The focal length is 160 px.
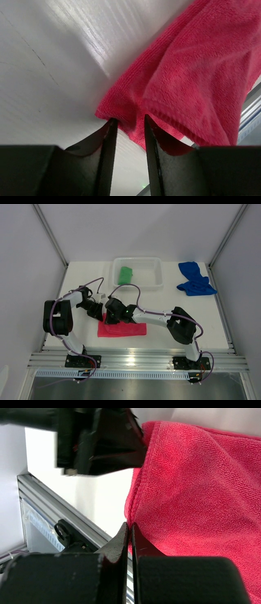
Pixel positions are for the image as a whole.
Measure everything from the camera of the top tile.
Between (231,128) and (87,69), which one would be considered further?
(231,128)

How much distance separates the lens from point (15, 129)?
0.362 feet

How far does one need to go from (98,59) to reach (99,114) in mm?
48

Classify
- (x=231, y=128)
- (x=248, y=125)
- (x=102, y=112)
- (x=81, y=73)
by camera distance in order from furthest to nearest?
(x=248, y=125)
(x=231, y=128)
(x=102, y=112)
(x=81, y=73)

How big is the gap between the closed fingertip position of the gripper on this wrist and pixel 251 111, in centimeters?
33.4

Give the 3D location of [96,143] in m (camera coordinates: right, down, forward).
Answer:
(-0.018, 0.025, 0.081)

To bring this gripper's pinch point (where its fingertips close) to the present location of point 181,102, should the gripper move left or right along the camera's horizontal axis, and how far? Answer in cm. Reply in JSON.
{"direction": "right", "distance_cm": 4.7}

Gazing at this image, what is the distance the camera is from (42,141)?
0.125 metres

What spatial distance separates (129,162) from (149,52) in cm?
14.3

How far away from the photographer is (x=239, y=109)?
0.542 ft

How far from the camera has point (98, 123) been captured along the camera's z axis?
0.145 metres

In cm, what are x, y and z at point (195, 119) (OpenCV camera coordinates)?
(6.0, 2.3, 14.3)

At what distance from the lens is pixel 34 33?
89 mm

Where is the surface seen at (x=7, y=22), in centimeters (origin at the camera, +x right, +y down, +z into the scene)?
(-6.3, -3.6, 8.1)

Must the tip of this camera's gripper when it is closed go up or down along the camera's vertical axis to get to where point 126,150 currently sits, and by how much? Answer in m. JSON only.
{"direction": "down", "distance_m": 0.050}

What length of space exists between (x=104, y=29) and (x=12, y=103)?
78mm

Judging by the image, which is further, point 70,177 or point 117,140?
point 117,140

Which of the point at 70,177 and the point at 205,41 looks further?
the point at 205,41

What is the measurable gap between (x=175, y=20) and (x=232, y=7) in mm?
53

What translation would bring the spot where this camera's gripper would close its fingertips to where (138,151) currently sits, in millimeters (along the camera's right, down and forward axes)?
(13, 56, 49)

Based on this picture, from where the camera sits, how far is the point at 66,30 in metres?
0.096

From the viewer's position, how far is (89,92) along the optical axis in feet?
0.411

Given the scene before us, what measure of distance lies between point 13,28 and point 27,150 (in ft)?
0.264

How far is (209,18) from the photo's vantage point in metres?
0.130

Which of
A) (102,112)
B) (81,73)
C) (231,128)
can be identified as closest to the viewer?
(81,73)

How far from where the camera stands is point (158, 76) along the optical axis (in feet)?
0.427

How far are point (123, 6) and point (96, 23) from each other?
22 mm
